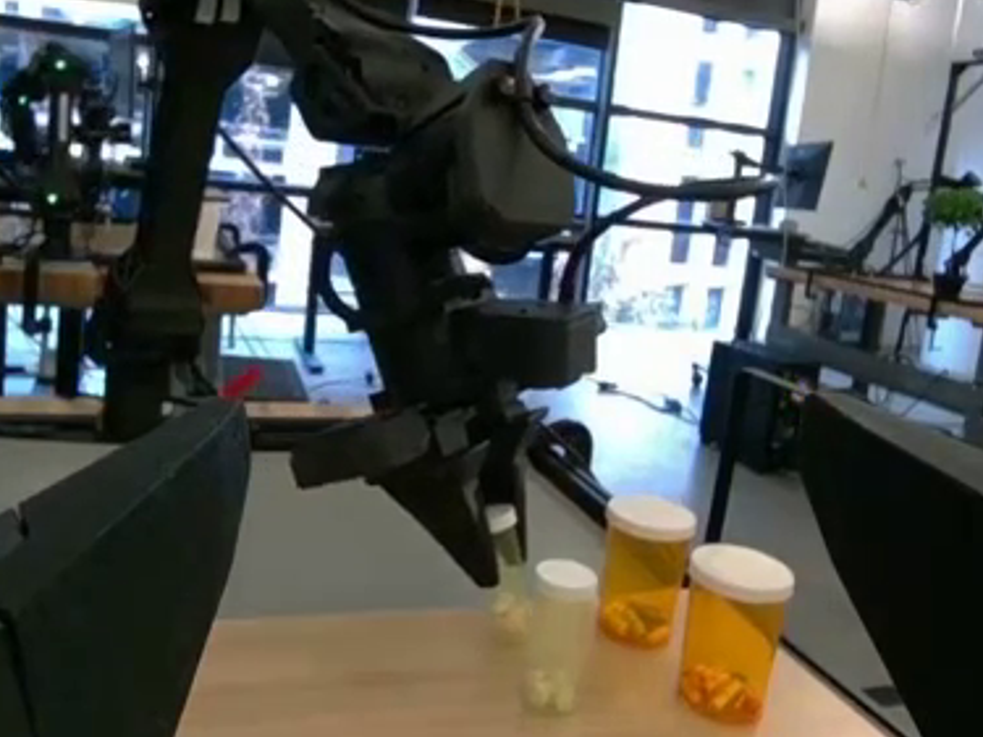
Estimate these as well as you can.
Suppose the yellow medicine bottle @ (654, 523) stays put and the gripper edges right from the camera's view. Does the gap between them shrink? Yes
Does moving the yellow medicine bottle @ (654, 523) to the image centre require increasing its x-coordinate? No
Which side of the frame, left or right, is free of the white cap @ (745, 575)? Left
